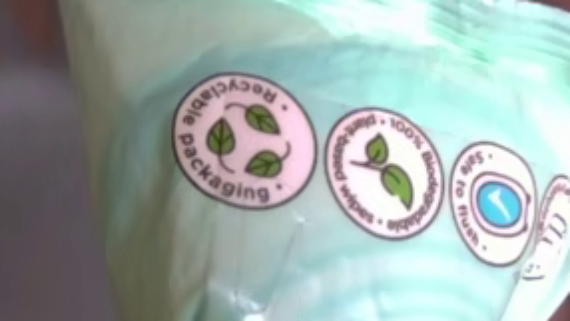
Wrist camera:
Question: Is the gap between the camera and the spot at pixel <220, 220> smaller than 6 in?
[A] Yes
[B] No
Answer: A

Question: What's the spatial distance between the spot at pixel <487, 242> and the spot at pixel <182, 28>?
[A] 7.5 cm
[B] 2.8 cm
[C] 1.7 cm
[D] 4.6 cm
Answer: D

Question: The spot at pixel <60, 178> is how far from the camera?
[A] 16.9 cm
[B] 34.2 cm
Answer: B

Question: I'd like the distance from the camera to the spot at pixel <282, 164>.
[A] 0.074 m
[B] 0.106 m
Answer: A

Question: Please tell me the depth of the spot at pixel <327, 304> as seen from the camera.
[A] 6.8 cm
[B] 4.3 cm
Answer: A

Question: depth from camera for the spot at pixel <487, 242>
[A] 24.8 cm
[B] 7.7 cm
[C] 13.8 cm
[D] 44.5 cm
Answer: B

